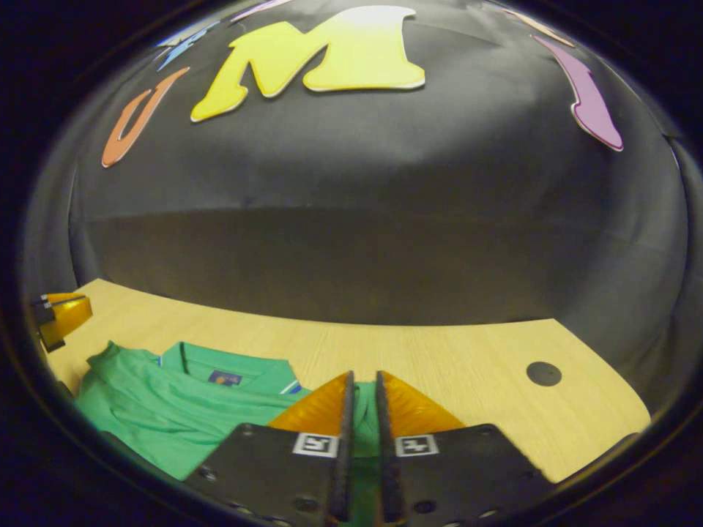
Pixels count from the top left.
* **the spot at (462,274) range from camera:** 26.6 cm
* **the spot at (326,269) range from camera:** 28.2 cm
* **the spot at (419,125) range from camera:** 20.4 cm
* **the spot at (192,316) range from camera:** 30.3 cm
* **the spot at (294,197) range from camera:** 24.6 cm
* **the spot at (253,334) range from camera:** 28.2 cm
